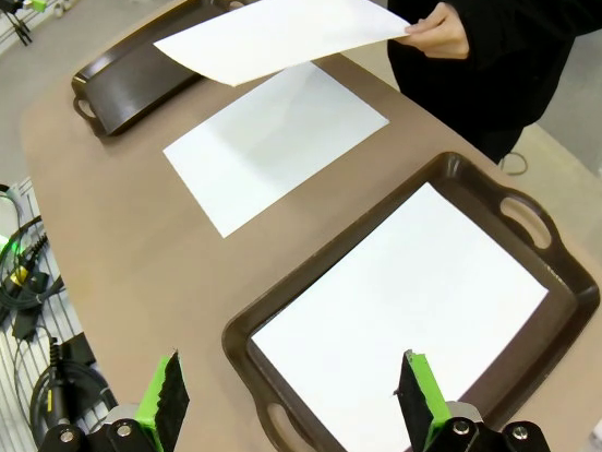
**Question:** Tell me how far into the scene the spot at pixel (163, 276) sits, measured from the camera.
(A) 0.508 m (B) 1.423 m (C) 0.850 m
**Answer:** (A) 0.508 m

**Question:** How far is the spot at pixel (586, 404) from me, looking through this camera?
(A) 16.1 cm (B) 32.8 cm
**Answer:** (B) 32.8 cm

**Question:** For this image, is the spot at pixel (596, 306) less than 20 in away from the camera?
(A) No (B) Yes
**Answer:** (B) Yes

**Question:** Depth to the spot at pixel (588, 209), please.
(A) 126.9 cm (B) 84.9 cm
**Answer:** (A) 126.9 cm

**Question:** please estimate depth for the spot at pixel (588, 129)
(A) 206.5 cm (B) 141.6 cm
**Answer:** (B) 141.6 cm

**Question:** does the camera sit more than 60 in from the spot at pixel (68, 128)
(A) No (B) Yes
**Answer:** (A) No

